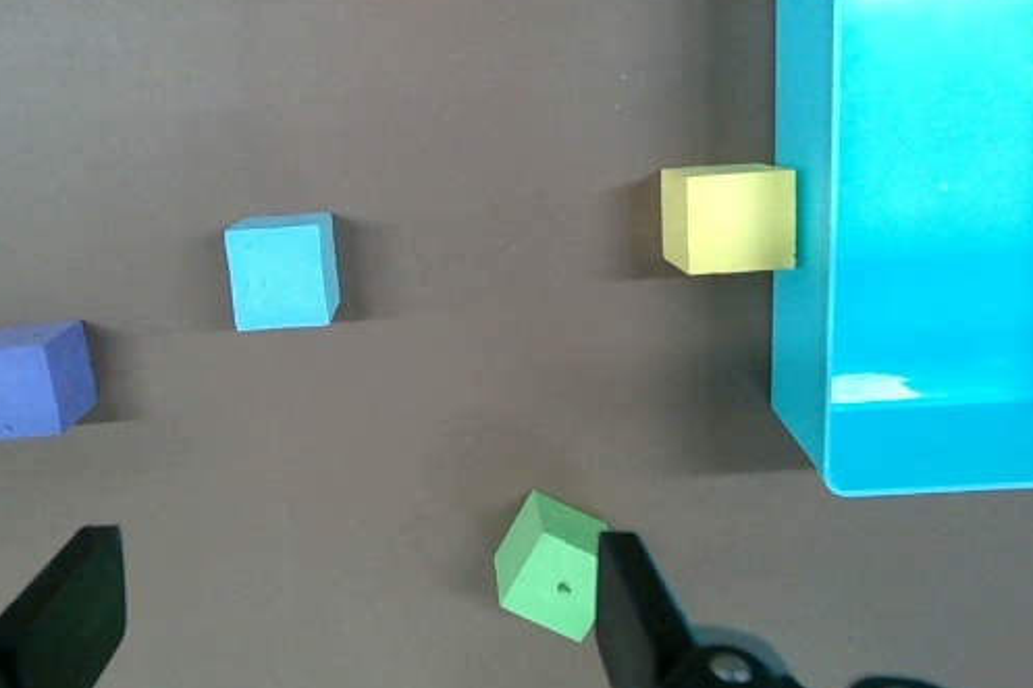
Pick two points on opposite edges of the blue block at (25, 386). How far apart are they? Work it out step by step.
Physical span ≈ 7.3 cm
Edges: (14, 328), (34, 434)
Span in the image = sqrt((34 - 14)^2 + (434 - 328)^2) = 108 px
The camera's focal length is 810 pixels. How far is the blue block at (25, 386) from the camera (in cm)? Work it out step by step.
Depth = focal length * physical span / span in the image = 810 * 7.3 / 108 = 54.8 cm
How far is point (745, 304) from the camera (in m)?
0.545
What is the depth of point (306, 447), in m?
0.571
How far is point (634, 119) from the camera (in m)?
0.524
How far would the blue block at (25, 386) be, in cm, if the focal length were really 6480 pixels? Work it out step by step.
Depth = focal length * physical span / span in the image = 6480 * 7.3 / 108 = 438.0 cm
